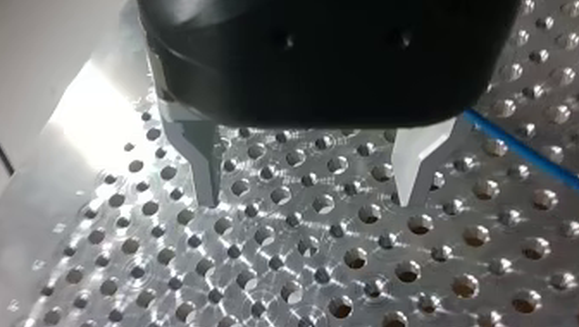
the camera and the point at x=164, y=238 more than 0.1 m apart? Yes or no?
Yes
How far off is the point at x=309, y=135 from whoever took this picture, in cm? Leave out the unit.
24.2
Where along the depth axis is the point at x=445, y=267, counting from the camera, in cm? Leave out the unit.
19.7
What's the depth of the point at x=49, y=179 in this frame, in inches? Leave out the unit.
10.6
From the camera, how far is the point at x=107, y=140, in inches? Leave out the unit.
10.8
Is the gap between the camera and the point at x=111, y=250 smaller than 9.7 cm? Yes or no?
No
